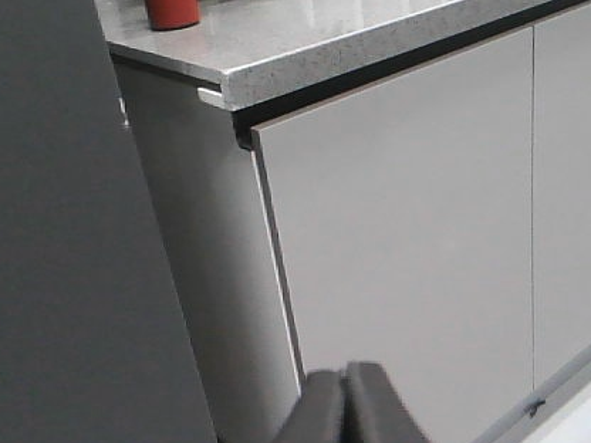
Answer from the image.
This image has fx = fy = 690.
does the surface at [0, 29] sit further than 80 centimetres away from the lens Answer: no
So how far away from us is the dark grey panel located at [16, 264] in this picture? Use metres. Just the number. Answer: 0.588
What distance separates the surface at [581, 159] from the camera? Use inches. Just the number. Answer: 45.4
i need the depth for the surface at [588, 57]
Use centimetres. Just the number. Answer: 107.2
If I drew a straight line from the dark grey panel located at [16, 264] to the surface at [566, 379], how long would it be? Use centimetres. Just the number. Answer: 110.9
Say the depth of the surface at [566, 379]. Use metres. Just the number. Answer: 1.346
